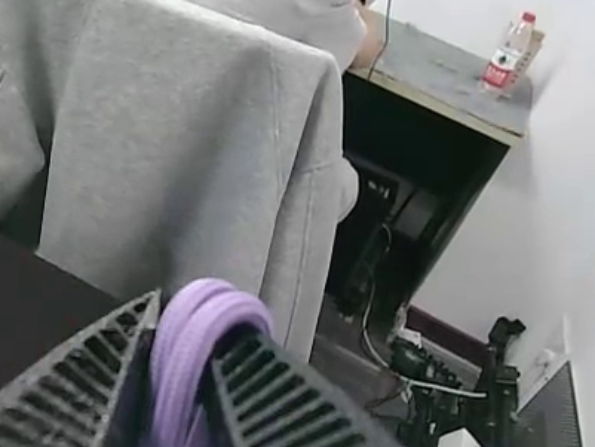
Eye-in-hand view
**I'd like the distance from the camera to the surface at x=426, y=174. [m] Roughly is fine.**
2.04

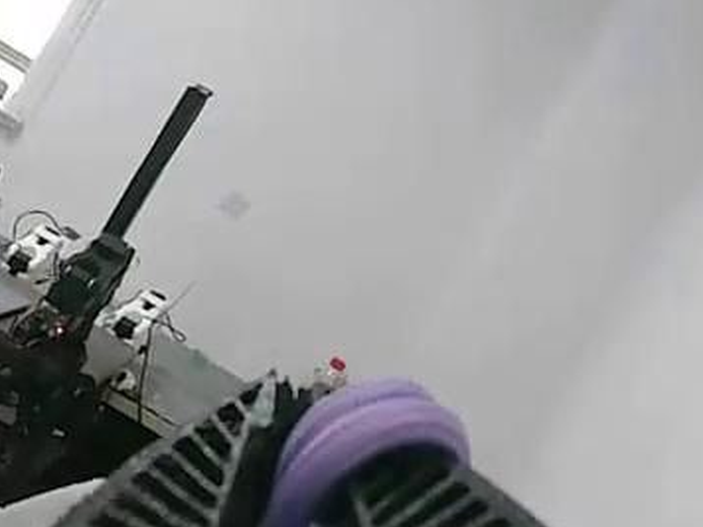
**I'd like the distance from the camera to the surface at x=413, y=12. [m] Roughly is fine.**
2.28

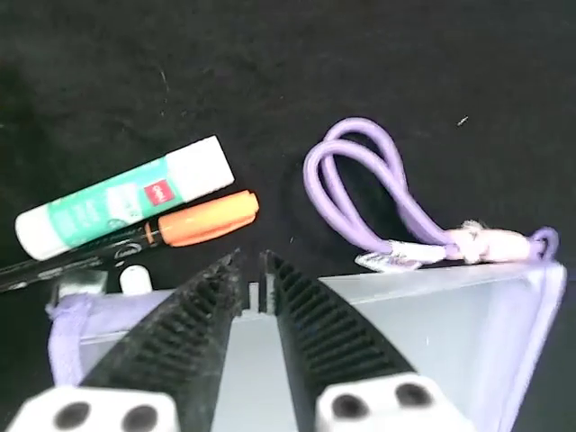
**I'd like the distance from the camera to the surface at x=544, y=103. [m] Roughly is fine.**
0.20

